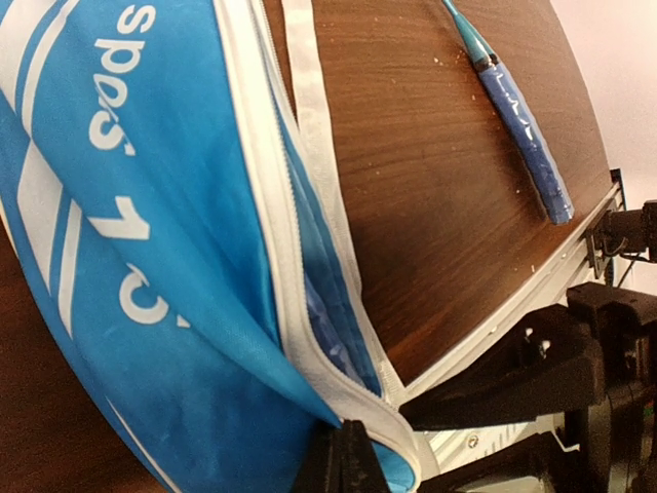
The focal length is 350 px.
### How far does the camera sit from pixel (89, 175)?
About 6.9 cm.

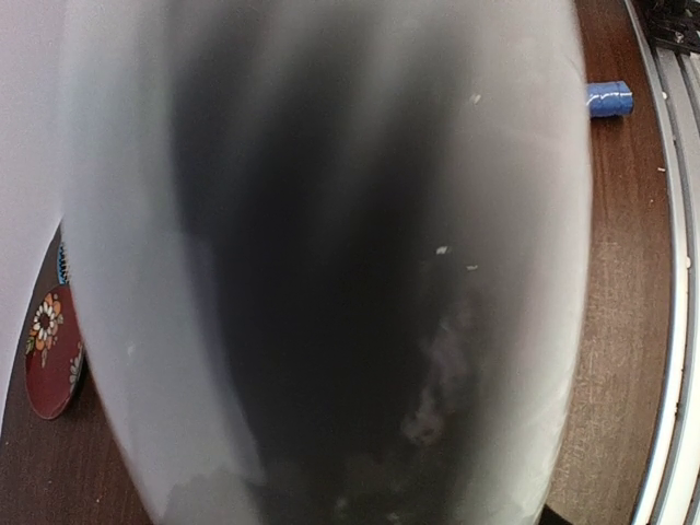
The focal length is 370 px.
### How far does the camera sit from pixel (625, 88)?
About 20.4 cm.

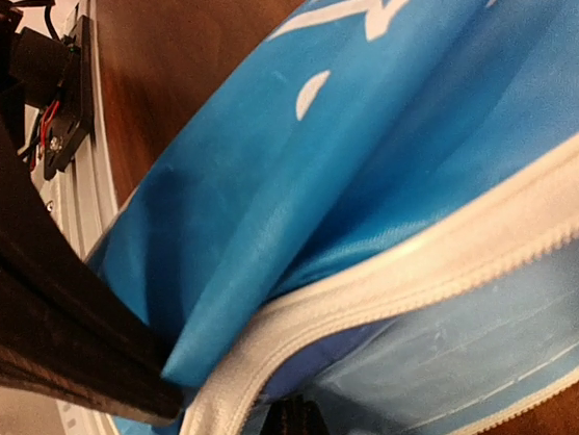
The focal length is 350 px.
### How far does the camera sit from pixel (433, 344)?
About 7.3 cm.

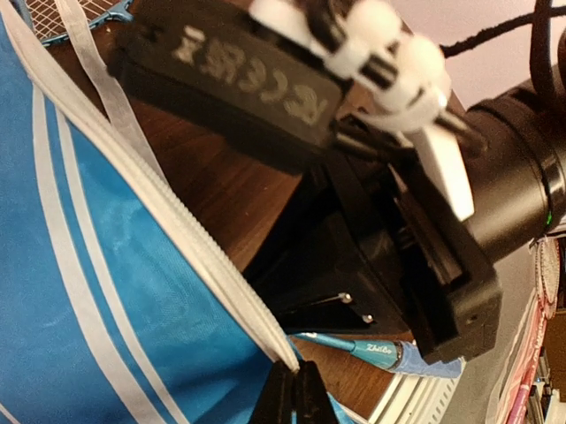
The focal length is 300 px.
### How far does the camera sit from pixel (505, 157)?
About 7.6 cm.

